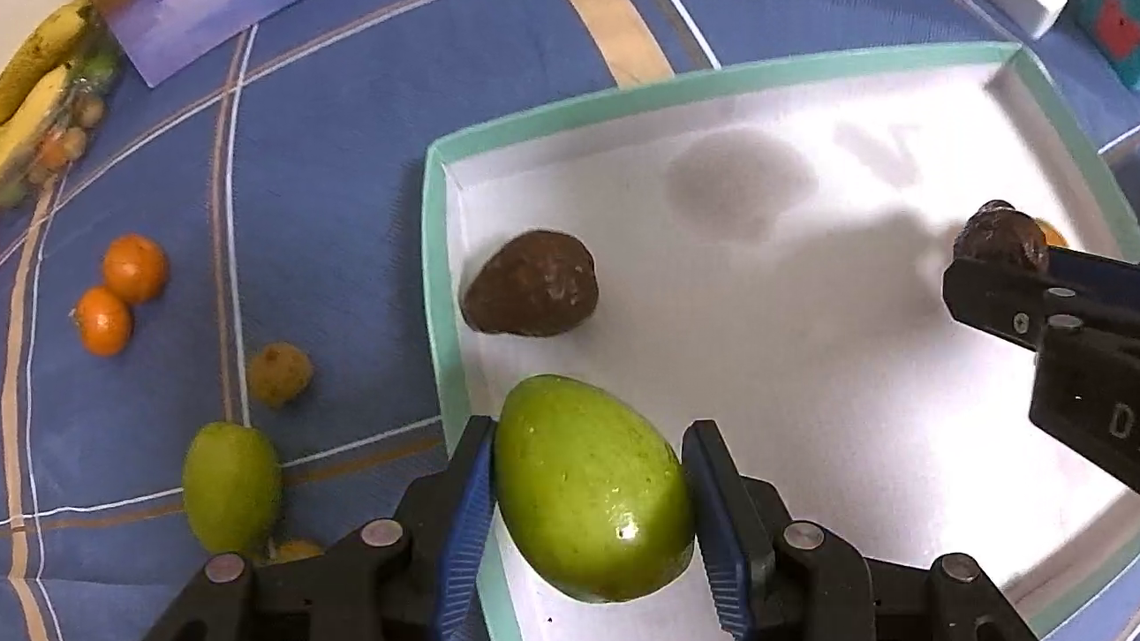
Prompt: Verify: width of the dark wrinkled avocado at pixel (534, 285) > 8 cm? Return a boolean.
Response: False

Prompt: Checking: how far is the green fruit at pixel (593, 497) from my camera right now? Tell me briefly.
Response: Roughly 9.0 cm.

Prompt: which of the dark wrinkled avocado at pixel (534, 285) and the dark wrinkled fruit at pixel (1000, 234) does the camera see from farther away
Tell me briefly.
Response: The dark wrinkled avocado is further.

Prompt: Give me the direct distance from the green fruit at pixel (593, 497) to the dark wrinkled fruit at pixel (1000, 234). Tell me briefly.
Response: Approximately 12.7 cm.

